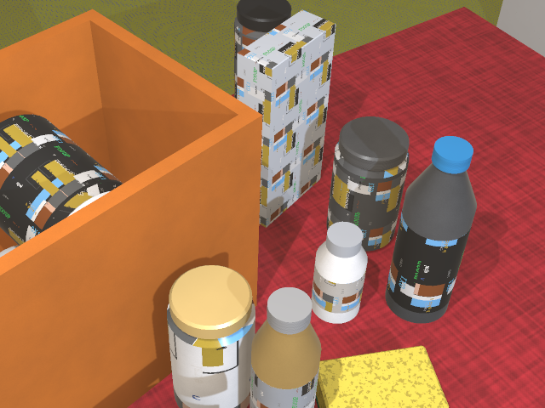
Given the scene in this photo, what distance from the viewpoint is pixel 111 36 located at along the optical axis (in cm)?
65.5

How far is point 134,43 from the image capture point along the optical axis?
64.5 cm

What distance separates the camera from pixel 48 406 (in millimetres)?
574

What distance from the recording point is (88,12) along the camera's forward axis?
0.676m

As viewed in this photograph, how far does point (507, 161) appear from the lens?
0.895 metres

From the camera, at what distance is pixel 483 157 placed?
898 mm

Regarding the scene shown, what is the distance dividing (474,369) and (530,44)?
6.299 feet

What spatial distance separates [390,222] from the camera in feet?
2.516

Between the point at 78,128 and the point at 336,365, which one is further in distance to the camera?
the point at 78,128

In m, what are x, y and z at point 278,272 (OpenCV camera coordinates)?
(0.006, 0.065, 0.767)

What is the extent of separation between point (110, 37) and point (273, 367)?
30.0 centimetres

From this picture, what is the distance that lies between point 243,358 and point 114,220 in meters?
0.154

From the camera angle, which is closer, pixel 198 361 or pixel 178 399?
pixel 198 361

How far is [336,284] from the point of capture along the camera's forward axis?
68.8cm

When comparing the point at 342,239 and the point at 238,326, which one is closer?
the point at 238,326

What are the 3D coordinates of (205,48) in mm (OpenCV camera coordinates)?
(-199, -466, 2409)

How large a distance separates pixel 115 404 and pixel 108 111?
0.258 meters
